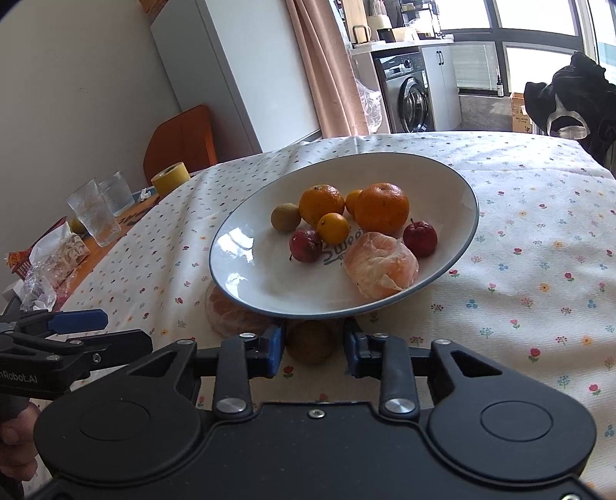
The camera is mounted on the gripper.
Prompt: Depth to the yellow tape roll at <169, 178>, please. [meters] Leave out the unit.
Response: 0.514

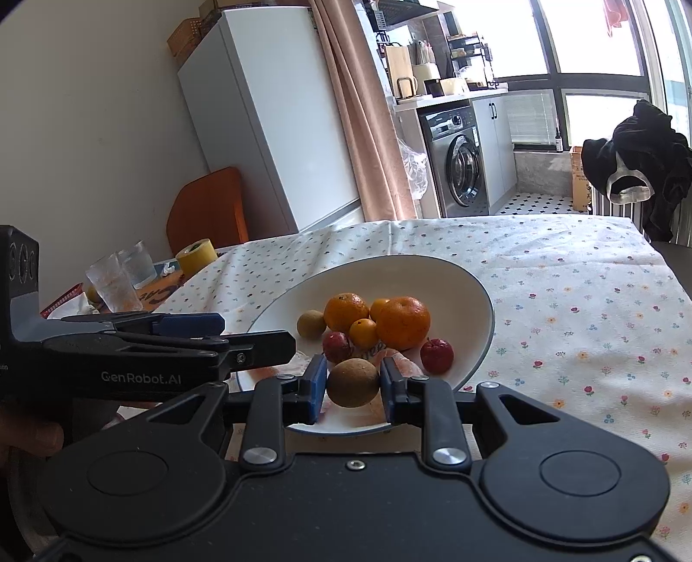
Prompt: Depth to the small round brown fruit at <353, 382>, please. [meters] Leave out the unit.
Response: 0.123

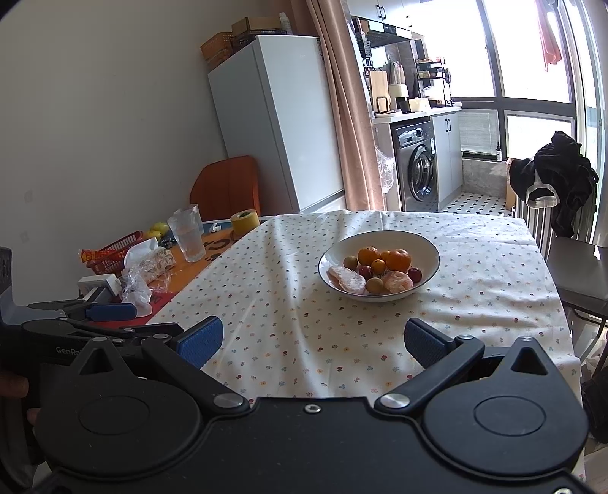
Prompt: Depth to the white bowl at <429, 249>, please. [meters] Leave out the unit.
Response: 0.463

